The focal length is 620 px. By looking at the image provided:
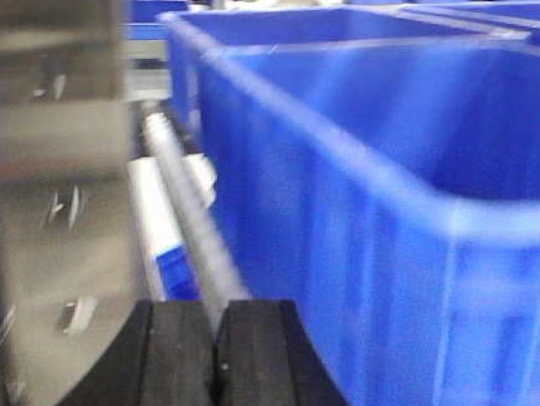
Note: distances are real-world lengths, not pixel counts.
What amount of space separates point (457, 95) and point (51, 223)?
1.773ft

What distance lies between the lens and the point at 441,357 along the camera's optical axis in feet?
0.77

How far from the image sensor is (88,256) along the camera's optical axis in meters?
0.22

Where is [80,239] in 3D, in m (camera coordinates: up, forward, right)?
(-0.013, 0.214, -0.066)

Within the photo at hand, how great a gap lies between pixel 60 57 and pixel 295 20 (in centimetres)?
92.2

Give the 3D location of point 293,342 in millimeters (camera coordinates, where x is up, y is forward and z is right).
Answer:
(-22, 102, 4)

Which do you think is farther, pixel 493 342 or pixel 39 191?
pixel 493 342

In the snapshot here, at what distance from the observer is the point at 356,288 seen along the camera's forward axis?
11.21 inches

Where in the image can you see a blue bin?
(420, 179)

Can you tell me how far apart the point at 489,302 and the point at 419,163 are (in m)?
0.47

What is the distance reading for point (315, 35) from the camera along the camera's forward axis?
1.07 meters

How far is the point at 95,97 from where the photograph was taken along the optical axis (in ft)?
0.62

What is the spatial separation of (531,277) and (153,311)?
15.7cm

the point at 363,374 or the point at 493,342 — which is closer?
the point at 493,342

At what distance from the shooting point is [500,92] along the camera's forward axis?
2.163 feet

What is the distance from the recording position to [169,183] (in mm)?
672

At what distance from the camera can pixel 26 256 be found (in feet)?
0.69

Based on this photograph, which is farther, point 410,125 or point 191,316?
point 410,125
